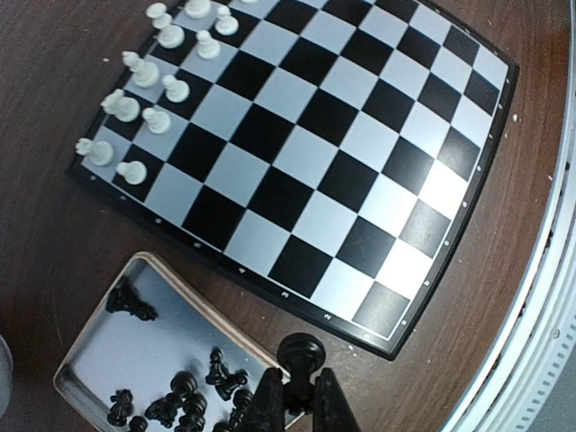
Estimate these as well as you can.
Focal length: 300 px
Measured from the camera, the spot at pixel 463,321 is 21.5 centimeters away.
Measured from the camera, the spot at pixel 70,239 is 19.9 centimeters away.
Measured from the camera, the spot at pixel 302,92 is 19.1 centimeters away.
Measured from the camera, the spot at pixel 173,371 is 20.3 centimeters away.
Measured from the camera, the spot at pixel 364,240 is 19.3 centimeters away.
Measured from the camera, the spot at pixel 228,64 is 18.8 centimeters away.
